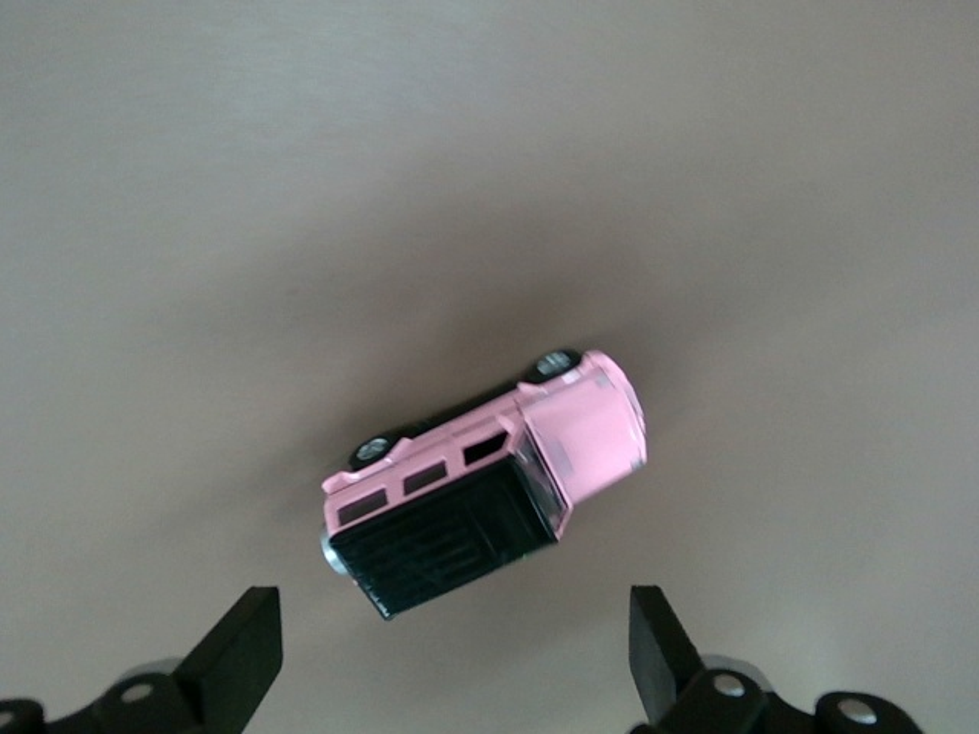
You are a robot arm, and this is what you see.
[request] Given the gripper's current pointing direction, how far ahead of the fingertips is the jeep near (482, 482), in centimeters? Leave out the unit.
[reply] 4.0
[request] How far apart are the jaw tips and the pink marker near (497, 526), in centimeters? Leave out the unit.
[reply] Not in this picture
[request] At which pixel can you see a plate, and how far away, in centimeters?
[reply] Not in this picture
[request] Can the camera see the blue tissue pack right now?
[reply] No
